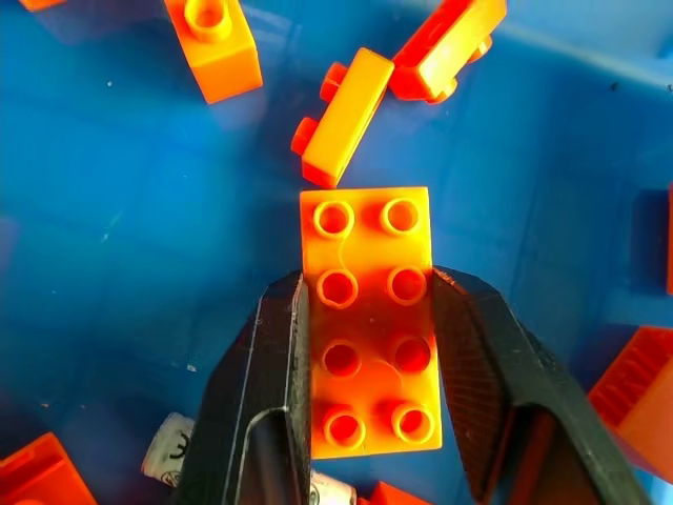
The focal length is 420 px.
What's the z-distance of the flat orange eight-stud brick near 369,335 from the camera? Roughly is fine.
around 4 inches
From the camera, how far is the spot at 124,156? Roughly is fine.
around 4 inches
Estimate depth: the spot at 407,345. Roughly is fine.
around 4 inches
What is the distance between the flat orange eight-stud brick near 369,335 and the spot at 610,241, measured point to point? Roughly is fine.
around 3 inches
